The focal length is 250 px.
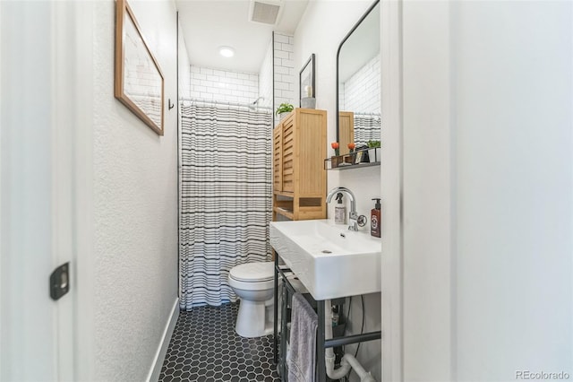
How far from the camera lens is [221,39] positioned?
2.59 metres

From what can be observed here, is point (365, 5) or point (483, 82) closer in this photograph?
point (483, 82)

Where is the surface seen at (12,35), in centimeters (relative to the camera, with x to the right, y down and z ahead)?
(-46, -26, 41)

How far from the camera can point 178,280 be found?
2252 millimetres

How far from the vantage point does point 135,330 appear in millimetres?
1079

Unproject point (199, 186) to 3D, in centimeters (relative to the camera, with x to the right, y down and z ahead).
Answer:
(-80, -4, 227)

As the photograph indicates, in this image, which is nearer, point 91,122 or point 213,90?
point 91,122

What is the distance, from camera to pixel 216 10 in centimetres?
219

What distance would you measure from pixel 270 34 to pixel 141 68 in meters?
1.82

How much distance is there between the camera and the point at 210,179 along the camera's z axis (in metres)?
2.29

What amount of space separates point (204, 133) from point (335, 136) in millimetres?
1252

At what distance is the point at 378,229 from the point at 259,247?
149 cm

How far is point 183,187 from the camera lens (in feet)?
7.38

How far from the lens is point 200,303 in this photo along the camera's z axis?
91.7 inches

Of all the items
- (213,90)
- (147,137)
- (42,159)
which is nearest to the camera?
(42,159)

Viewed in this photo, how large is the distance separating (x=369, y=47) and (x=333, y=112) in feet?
1.55

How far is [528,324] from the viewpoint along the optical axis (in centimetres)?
36

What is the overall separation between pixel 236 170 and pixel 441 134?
2065 mm

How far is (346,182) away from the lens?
5.12 feet

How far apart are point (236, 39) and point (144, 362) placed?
9.21 feet

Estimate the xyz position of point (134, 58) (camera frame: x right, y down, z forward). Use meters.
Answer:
(-0.64, -0.55, 1.04)

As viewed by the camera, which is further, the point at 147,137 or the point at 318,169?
the point at 318,169

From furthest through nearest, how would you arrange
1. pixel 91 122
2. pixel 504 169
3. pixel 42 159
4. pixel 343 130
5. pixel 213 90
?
pixel 213 90
pixel 343 130
pixel 91 122
pixel 42 159
pixel 504 169
